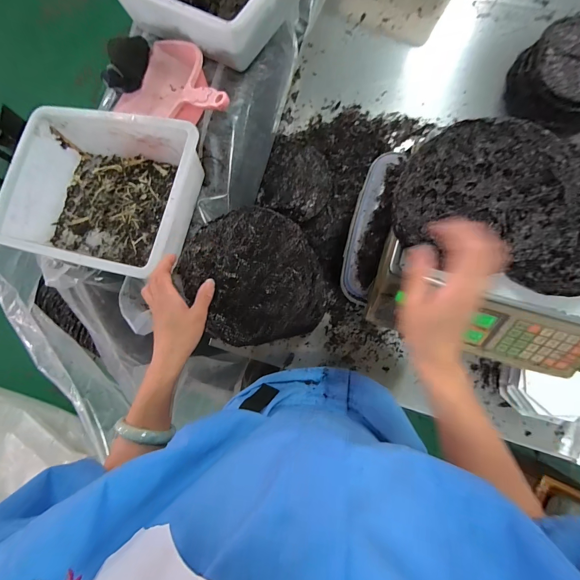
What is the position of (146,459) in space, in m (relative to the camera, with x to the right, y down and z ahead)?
(-0.116, 0.137, 0.245)

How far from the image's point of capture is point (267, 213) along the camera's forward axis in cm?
46.2

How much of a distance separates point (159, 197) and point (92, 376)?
514mm

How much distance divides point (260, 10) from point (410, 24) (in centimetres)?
45.2

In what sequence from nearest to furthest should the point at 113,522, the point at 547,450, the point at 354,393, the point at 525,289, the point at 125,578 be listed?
the point at 125,578 → the point at 113,522 → the point at 525,289 → the point at 354,393 → the point at 547,450

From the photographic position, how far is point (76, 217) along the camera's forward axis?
2.116 ft

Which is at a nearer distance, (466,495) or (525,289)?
(466,495)

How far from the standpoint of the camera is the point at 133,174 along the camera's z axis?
641 mm

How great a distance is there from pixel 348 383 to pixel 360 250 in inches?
9.42

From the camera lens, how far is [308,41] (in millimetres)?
829

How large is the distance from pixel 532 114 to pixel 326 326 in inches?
25.78

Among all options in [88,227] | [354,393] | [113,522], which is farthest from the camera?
[88,227]

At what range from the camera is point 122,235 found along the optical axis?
0.62 meters

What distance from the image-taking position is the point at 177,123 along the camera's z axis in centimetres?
53.5

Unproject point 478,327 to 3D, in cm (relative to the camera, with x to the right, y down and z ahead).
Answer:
(29.9, 6.2, 52.8)

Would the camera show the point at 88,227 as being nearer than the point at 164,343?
No

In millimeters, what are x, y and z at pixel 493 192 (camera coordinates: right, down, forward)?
(256, -124, 424)

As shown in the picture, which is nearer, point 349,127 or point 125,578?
point 125,578

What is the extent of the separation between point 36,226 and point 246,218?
463 millimetres

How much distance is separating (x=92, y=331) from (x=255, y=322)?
0.39m

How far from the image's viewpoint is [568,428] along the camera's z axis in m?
0.69

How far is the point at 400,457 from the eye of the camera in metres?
0.27

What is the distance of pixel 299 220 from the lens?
0.70 metres
